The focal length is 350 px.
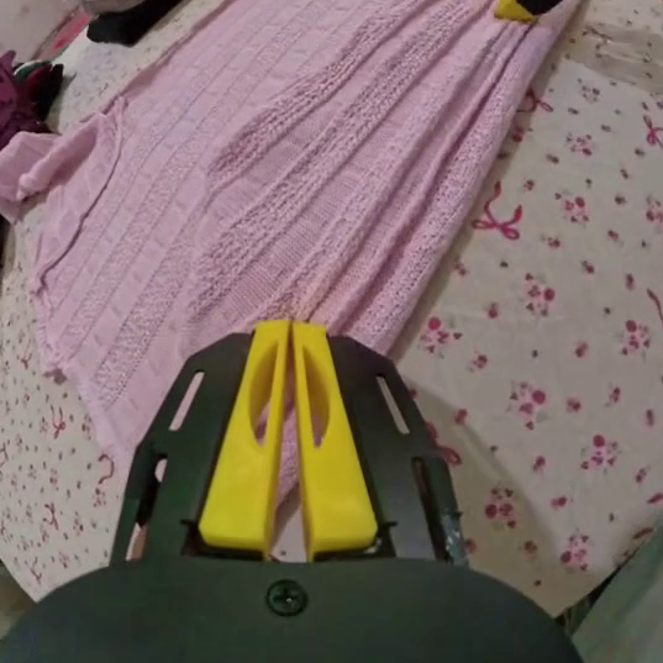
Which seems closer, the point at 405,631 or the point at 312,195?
the point at 405,631

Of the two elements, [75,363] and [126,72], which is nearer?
[75,363]

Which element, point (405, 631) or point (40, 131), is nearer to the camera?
point (405, 631)

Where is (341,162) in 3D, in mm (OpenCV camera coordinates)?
(8, -103, 198)

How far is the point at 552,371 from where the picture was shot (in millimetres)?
159

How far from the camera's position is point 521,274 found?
0.173m

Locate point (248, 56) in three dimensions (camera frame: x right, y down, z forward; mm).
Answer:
(-75, -277, 278)

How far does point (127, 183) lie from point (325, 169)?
0.220 m

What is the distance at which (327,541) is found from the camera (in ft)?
0.202

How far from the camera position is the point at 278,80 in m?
0.253

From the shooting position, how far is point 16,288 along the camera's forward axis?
1.147ft

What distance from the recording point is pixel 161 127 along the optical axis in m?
0.290

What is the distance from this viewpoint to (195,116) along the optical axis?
0.915 ft

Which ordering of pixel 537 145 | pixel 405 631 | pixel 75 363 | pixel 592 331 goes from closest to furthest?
pixel 405 631
pixel 592 331
pixel 537 145
pixel 75 363

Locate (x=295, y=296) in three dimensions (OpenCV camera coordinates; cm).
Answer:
(-1.9, -1.9, 18.9)

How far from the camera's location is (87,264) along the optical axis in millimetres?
284

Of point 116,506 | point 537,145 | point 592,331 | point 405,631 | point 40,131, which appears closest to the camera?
point 405,631

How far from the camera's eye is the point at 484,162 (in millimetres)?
178

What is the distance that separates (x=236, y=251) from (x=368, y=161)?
9.6 centimetres

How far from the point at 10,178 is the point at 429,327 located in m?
0.611

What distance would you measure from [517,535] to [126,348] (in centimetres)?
29.0

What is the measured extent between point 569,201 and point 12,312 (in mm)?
591

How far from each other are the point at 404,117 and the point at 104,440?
1.065 feet
